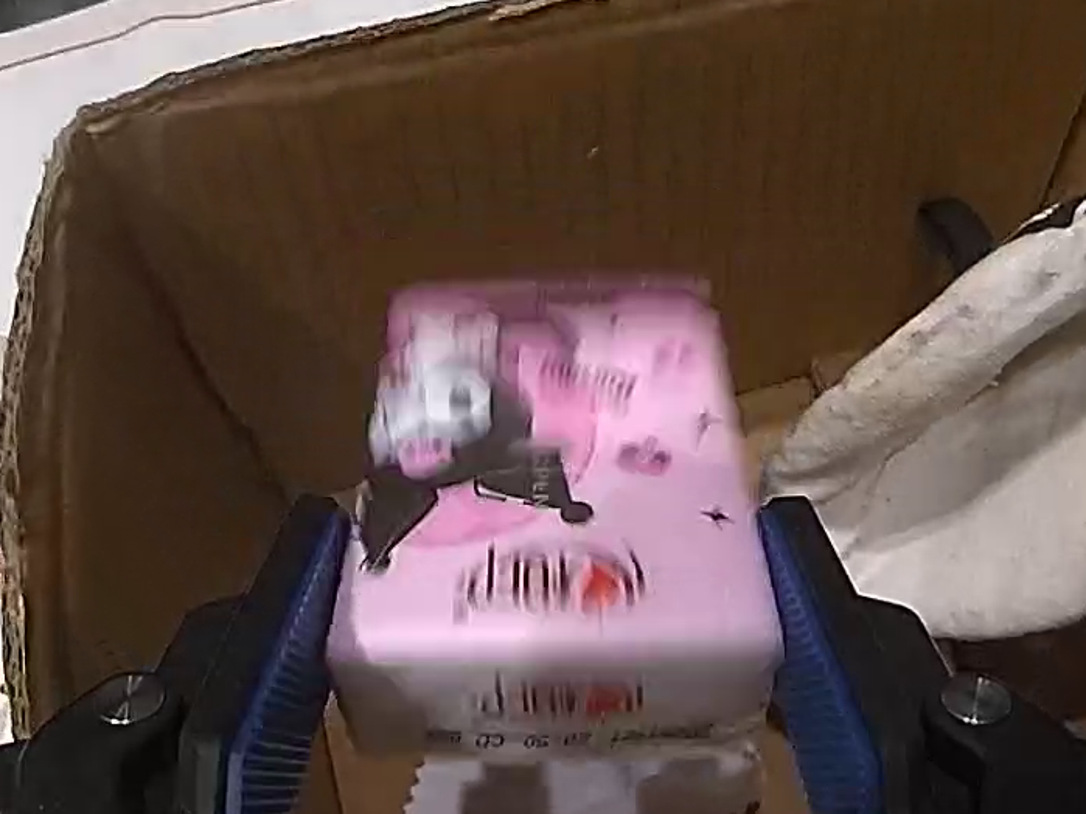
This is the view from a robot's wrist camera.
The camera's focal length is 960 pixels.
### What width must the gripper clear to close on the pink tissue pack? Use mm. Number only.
47

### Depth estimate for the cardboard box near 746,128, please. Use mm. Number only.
192

